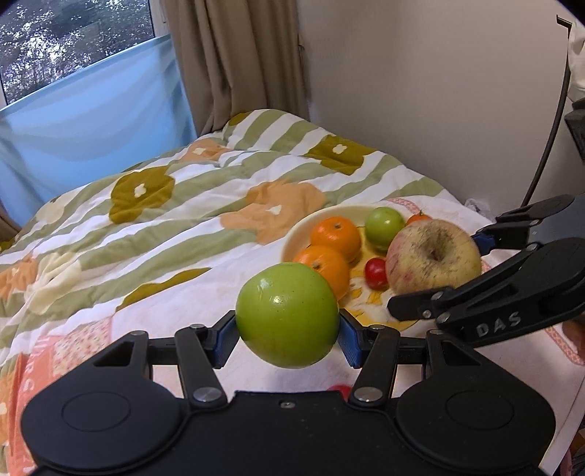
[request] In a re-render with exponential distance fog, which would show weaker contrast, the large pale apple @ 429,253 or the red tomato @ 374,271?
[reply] The red tomato.
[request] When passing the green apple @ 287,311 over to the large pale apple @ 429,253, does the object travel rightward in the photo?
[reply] Yes.
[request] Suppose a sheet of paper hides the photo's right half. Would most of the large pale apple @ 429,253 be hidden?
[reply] Yes.
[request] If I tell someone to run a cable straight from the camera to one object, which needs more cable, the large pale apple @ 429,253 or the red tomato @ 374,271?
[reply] The red tomato.
